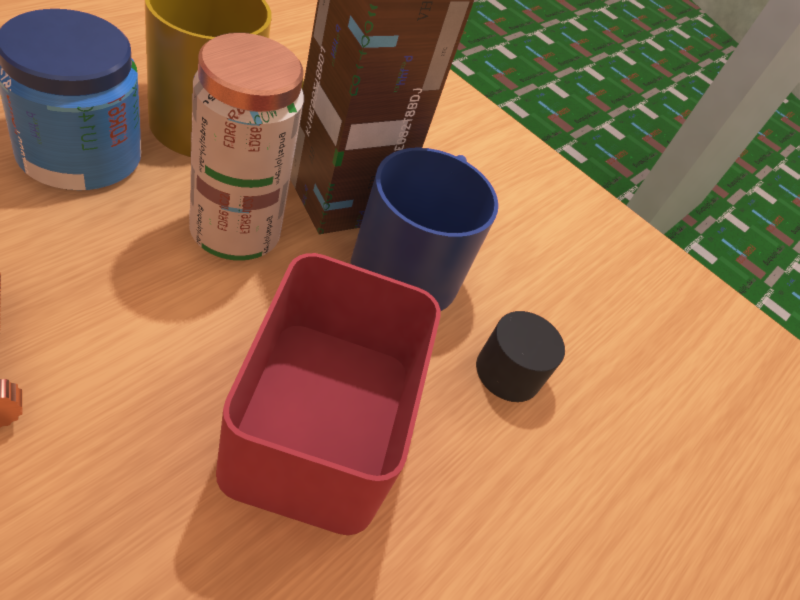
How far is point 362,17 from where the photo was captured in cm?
40.0

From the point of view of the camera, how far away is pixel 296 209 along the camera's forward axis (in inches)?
21.34

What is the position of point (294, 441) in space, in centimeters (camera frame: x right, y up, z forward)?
(-6.5, -8.7, 41.3)

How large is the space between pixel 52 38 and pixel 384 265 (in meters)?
0.265

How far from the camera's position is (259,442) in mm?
329

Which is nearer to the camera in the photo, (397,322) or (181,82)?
(397,322)

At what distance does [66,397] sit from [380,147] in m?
0.261

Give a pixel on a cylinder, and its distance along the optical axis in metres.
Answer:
[520,356], 0.451 metres

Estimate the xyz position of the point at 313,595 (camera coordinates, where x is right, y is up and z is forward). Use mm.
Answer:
(-47, -159, 364)

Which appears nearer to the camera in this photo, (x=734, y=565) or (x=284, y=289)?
(x=284, y=289)

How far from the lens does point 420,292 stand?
1.370ft

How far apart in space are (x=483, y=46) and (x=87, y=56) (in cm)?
190.1

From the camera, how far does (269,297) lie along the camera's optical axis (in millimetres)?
480

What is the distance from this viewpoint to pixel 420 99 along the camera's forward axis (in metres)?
0.463

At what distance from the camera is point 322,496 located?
356 mm

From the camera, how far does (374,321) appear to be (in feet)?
1.470

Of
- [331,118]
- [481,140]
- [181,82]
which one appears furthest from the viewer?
[481,140]

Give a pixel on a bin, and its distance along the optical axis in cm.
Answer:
(328, 395), 43.9 cm

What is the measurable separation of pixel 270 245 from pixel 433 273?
4.85 inches
